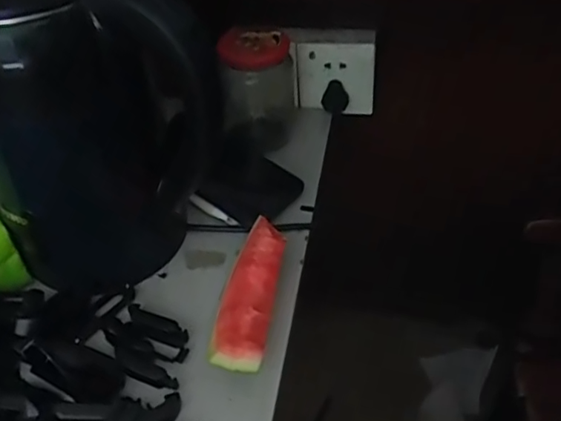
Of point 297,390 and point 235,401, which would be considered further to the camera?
point 297,390

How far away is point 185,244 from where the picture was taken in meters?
0.53

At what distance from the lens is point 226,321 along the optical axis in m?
0.43

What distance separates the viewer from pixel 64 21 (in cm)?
35.6

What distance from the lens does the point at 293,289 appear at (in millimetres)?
498

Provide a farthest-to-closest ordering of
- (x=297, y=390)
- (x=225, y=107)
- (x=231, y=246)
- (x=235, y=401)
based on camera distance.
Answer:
1. (x=297, y=390)
2. (x=225, y=107)
3. (x=231, y=246)
4. (x=235, y=401)

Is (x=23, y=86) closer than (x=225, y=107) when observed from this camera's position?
Yes

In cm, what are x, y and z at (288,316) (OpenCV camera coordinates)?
(0.6, 8.8, 47.6)

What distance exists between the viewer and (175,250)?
50.5cm

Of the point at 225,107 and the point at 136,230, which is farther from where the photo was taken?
the point at 225,107

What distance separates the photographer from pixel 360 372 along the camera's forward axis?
1.03 m

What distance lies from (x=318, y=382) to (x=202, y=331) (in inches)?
24.21

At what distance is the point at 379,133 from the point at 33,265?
0.41 metres

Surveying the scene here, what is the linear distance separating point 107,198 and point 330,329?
0.68 metres

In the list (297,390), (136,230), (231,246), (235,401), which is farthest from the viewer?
(297,390)

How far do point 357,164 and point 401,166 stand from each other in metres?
0.06

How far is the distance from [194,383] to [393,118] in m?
0.39

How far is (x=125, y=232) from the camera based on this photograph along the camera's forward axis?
472 mm

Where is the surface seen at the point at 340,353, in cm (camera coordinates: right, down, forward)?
(10.9, 26.0, 103.8)

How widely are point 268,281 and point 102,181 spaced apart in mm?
151

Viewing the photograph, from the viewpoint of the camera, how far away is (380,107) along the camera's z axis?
0.67m

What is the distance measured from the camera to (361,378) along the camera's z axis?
1026 mm

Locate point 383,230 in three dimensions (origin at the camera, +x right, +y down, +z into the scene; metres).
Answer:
(0.149, 0.029, 0.829)
